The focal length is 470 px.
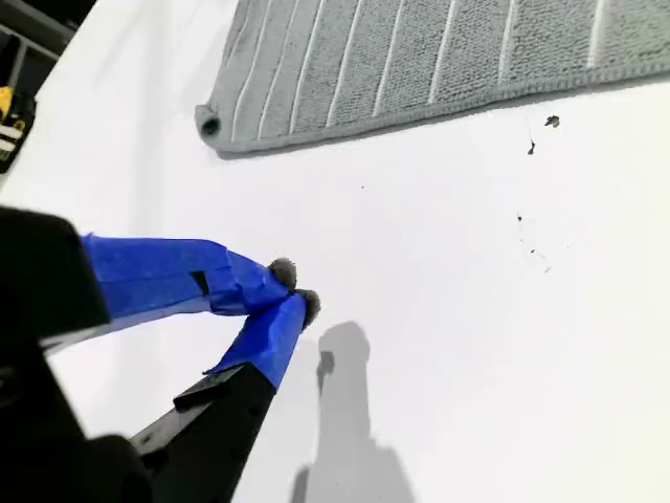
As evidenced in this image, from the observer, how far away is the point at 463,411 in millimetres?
117

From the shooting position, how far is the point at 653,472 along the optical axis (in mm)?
89

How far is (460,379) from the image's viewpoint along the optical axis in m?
0.12

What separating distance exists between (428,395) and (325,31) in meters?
0.15

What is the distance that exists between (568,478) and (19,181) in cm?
65.4

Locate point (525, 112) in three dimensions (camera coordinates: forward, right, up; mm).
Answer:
(127, 50, 37)

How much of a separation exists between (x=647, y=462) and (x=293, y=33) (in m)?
0.20

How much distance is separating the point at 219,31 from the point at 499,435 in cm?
25.9

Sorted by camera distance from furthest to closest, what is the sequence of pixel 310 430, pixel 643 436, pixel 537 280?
pixel 310 430 > pixel 537 280 > pixel 643 436

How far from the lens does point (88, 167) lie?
1.256 feet

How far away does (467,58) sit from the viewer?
0.14m

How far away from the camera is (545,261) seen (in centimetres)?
11.3

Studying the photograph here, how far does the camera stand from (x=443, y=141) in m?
0.14

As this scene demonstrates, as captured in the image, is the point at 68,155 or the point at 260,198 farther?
the point at 68,155

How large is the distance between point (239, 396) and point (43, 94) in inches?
25.59

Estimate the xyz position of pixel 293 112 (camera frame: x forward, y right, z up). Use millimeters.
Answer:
(195, -19, 57)

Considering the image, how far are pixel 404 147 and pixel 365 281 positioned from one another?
45 mm

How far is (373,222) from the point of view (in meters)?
0.15

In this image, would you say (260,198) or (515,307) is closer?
(515,307)

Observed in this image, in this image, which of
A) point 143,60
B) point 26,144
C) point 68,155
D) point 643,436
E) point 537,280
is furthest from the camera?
point 26,144

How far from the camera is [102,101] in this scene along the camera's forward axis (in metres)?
0.40

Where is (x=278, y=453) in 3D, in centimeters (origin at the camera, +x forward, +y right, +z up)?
(15.4, -1.9, -6.6)
